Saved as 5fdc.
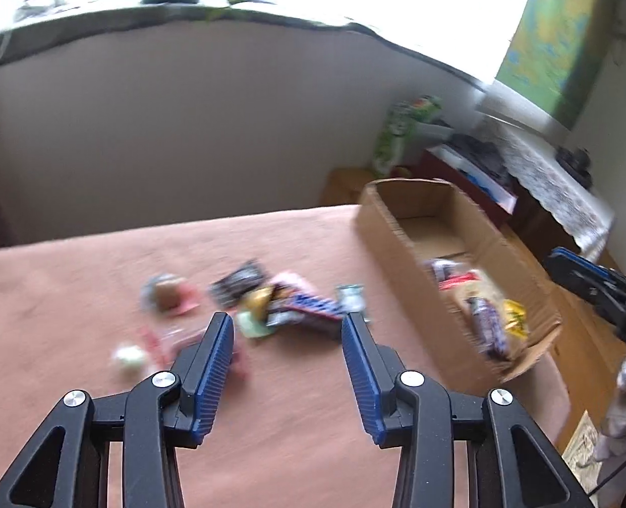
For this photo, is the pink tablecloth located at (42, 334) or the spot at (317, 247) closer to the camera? The pink tablecloth located at (42, 334) is nearer the lens.
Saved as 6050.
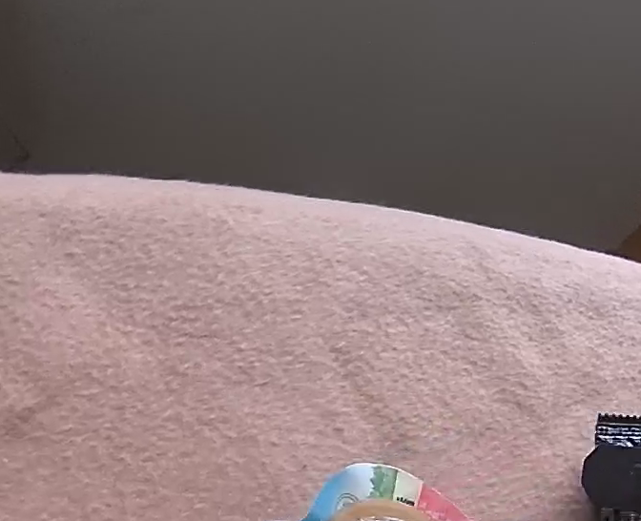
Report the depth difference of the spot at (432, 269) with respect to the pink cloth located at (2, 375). 2.0 in farther.
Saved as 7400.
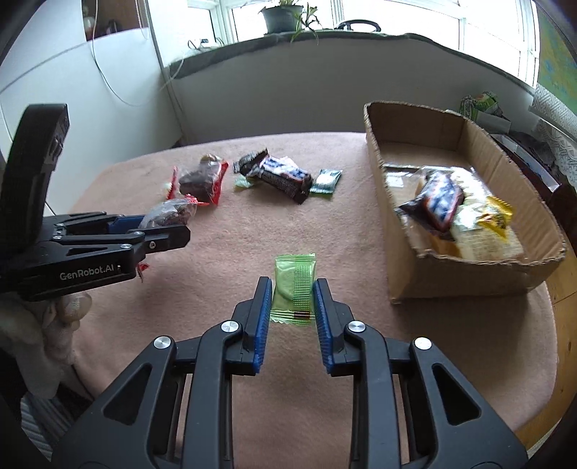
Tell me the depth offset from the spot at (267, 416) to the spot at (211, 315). The spot at (211, 315) is farther by 2.1 in.
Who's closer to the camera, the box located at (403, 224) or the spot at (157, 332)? The box located at (403, 224), it seems.
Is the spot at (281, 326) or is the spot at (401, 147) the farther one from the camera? The spot at (401, 147) is farther.
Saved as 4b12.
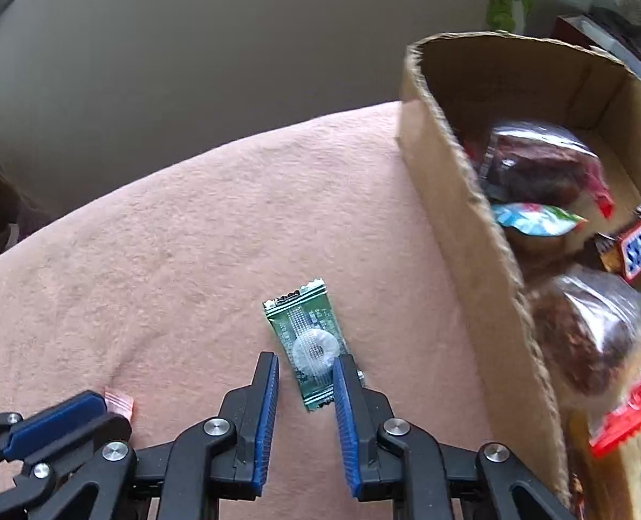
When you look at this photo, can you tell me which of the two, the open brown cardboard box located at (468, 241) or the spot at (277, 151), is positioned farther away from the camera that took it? It would be the spot at (277, 151).
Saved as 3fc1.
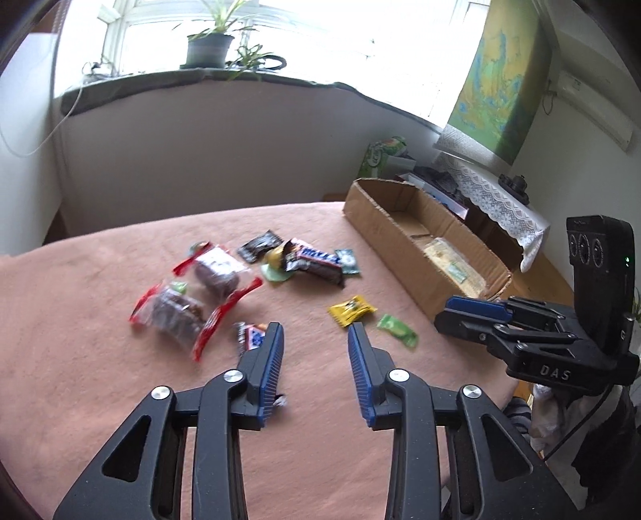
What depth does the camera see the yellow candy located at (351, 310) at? Around 10.0 in.
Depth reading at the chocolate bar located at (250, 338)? It's about 7.4 in away.
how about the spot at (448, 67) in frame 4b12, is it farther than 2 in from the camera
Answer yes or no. yes
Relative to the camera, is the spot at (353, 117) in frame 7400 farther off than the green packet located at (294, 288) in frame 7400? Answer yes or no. yes
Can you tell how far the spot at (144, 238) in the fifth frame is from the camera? 10.0 in.
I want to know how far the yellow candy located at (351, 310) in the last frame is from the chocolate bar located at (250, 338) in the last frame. Straight line: 4.4 in.
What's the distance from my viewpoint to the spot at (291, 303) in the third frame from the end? 4.7 in.
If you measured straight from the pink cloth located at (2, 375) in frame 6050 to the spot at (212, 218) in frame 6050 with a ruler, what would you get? approx 3.2 in
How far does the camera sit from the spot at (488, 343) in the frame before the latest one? 3.9 in.
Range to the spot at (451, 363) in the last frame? Estimated at 9.3 in.
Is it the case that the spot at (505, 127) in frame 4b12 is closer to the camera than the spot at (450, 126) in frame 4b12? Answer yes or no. yes
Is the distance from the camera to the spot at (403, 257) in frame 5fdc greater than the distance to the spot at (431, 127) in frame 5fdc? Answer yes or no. no
